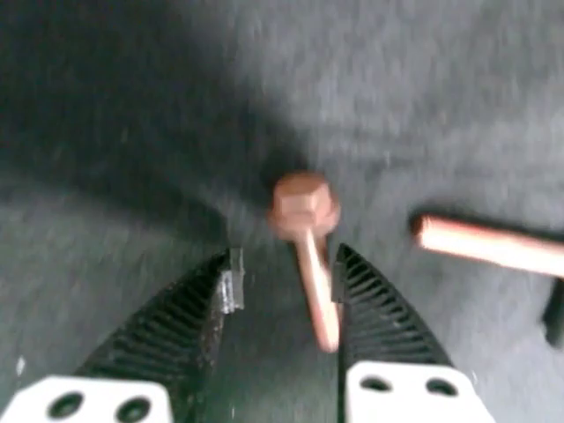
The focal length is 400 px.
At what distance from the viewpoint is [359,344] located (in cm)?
9.0

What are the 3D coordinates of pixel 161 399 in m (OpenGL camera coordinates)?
(-0.020, -0.034, -0.072)

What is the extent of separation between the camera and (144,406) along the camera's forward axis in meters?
0.072

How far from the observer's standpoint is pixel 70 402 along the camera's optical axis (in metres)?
0.072

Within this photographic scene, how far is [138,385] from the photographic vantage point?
0.075 metres

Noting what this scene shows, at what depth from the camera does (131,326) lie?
0.093 metres

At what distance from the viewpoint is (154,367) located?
3.28 inches

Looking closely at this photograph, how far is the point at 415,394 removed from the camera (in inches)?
2.98

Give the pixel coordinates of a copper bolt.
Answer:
(306, 230)

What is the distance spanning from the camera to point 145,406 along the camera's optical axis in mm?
72

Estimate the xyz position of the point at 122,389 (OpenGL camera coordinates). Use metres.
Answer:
(-0.028, -0.033, -0.073)
